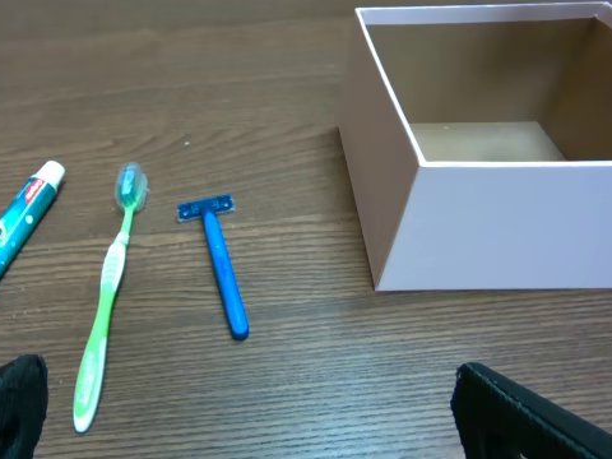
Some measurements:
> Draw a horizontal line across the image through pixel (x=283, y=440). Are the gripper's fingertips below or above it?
In the image, the gripper's fingertips are above pixel (x=283, y=440).
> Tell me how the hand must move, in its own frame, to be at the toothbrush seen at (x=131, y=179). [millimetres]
It's 92 mm to the left, 28 mm down and 222 mm forward in the gripper's frame.
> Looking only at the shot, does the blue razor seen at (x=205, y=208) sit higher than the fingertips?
Yes.
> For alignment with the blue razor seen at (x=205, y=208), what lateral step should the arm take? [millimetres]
About 37 mm to the left.
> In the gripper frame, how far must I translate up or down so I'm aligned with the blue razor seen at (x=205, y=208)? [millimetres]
The up/down move of the end effector in its own frame that lines it up with the blue razor seen at (x=205, y=208) is 47 mm down.
